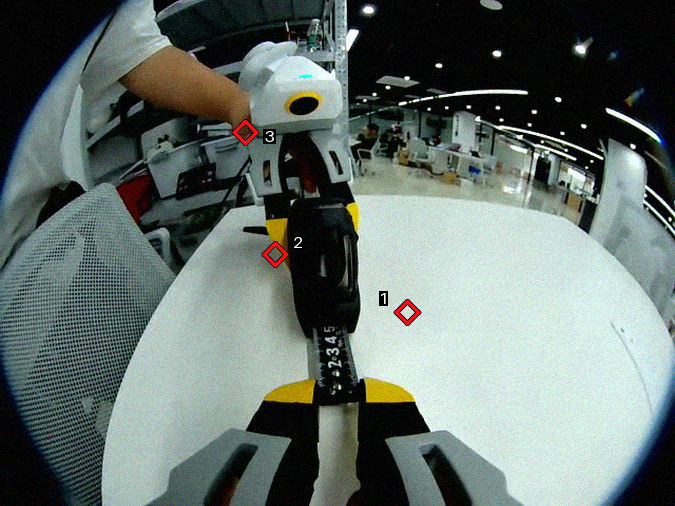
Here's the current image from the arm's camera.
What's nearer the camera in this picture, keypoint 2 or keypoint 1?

keypoint 1

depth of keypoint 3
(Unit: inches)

around 7.2 inches

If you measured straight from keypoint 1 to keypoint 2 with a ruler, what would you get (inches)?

around 7.3 inches

